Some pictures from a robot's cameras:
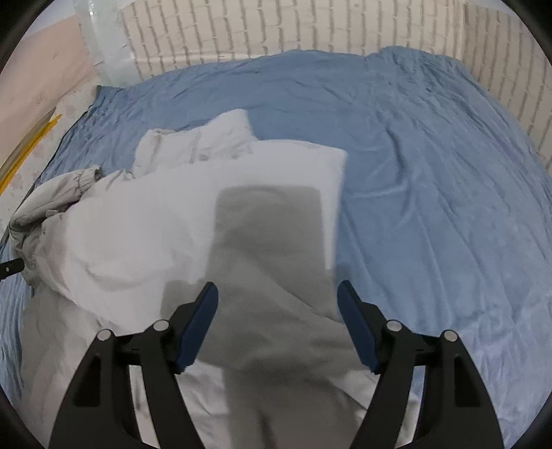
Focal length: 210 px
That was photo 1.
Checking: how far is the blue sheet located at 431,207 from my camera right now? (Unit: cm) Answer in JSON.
{"result_cm": 23.0}
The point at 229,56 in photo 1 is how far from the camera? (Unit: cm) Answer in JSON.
{"result_cm": 77.6}
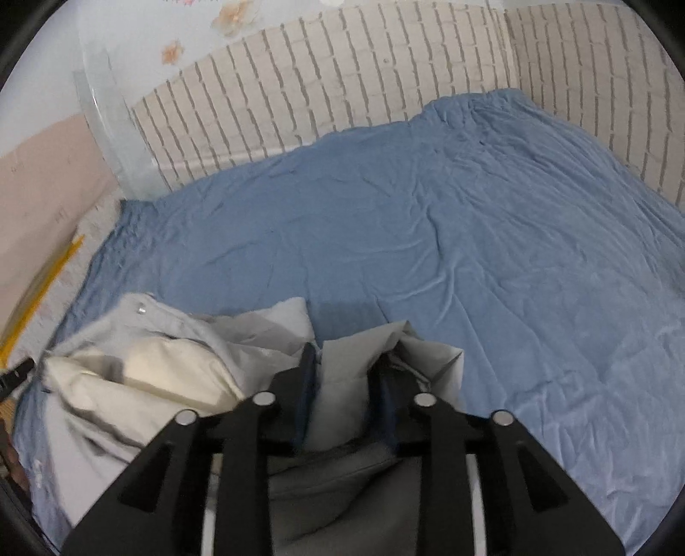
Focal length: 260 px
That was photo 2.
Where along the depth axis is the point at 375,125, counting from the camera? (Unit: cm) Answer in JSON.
{"result_cm": 93.7}
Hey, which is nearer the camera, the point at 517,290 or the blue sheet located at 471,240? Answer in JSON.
{"result": "point at 517,290"}
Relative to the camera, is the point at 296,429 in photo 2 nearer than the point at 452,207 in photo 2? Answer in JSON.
{"result": true}
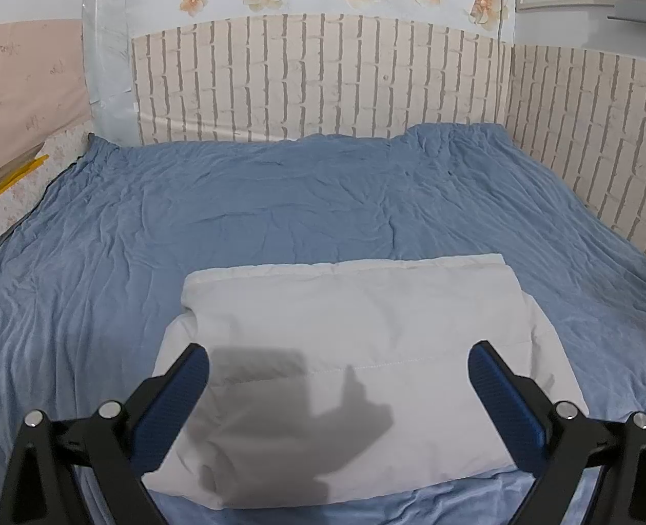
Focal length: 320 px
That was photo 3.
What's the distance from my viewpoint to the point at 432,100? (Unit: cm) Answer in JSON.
{"result_cm": 127.2}
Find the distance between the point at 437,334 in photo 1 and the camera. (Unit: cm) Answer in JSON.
{"result_cm": 14.6}
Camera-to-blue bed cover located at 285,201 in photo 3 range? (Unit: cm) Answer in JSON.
{"result_cm": 85.2}
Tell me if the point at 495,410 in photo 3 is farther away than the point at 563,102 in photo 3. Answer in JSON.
{"result": false}
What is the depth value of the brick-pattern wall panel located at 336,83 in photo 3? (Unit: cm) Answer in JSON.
{"result_cm": 122.5}
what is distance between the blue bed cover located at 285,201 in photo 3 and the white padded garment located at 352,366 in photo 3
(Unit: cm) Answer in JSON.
{"result_cm": 64.1}
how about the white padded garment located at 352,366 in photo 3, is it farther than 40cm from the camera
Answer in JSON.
{"result": false}
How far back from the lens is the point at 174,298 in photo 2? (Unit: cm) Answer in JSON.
{"result_cm": 46.8}
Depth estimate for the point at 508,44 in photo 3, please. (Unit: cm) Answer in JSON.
{"result_cm": 106.0}
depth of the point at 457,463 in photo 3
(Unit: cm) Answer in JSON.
{"result_cm": 23.1}
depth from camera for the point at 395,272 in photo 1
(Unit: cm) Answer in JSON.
{"result_cm": 19.6}
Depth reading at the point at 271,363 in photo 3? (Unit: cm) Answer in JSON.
{"result_cm": 28.9}
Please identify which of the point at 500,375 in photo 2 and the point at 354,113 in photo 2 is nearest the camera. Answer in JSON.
{"result": "point at 500,375 in photo 2"}
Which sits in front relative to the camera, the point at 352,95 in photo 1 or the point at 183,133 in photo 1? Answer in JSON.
{"result": "point at 183,133 in photo 1"}
